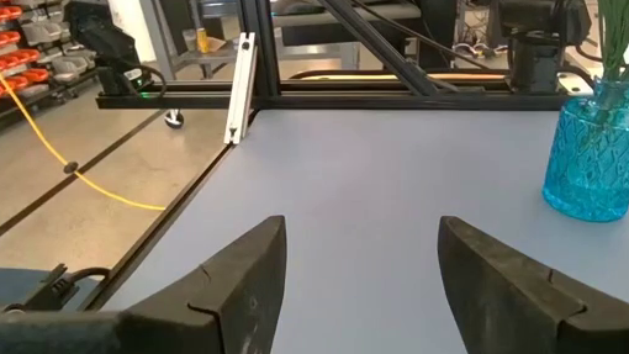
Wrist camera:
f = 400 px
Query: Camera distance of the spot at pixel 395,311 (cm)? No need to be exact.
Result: 25 centimetres
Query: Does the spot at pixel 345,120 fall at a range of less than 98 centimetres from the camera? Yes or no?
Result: yes
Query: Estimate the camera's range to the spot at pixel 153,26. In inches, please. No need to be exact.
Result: 95 inches
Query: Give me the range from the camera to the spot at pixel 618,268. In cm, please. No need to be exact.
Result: 26 centimetres
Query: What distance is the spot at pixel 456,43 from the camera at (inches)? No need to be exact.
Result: 33 inches
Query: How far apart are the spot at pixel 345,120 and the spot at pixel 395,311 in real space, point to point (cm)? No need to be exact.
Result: 30 centimetres
